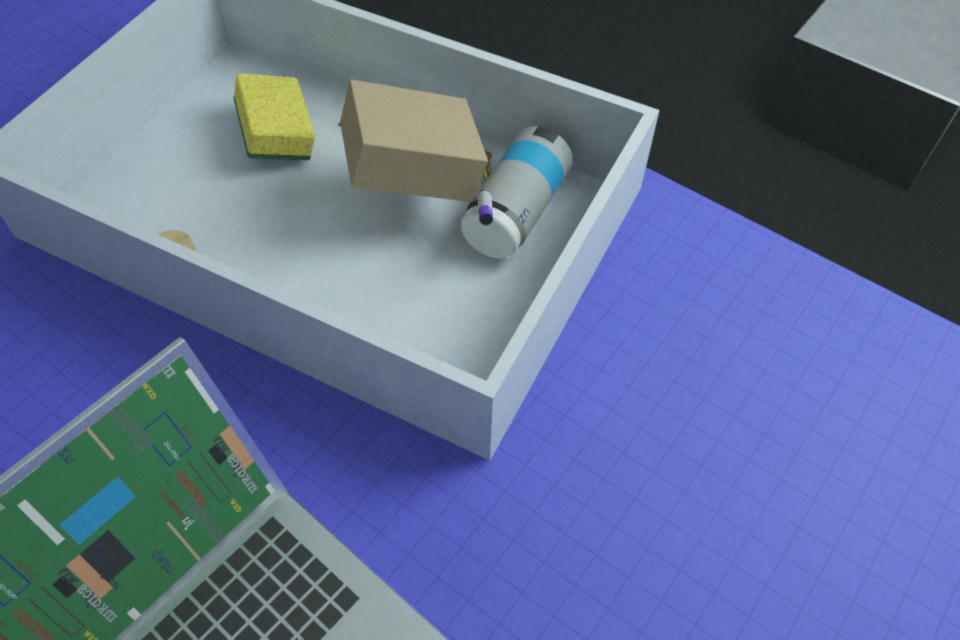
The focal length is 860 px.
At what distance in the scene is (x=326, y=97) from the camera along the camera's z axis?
3.609 feet

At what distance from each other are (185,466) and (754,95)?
2.000 m

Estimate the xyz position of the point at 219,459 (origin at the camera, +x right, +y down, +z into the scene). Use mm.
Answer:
(-219, 117, 719)

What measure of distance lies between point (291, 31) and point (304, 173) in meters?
0.201

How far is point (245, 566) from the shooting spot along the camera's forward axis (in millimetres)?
742

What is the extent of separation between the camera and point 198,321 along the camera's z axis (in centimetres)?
89.7

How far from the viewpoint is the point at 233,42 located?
3.783ft

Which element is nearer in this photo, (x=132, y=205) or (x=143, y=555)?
(x=143, y=555)

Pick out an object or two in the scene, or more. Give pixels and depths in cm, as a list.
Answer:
- box [411, 142]: 86.3 cm
- battery [485, 208]: 86.6 cm

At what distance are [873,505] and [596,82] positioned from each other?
1.723 meters

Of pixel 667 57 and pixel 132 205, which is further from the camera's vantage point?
pixel 667 57

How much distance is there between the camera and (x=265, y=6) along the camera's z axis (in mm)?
1070

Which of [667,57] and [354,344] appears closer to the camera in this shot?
[354,344]

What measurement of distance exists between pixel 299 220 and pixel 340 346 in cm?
25.6

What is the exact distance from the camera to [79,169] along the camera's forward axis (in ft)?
3.272

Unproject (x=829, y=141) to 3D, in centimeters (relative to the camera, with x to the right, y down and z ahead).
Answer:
(87.2, -44.5, 213.4)

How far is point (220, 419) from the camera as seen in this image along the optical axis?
2.322 ft

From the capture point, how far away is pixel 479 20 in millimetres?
2459
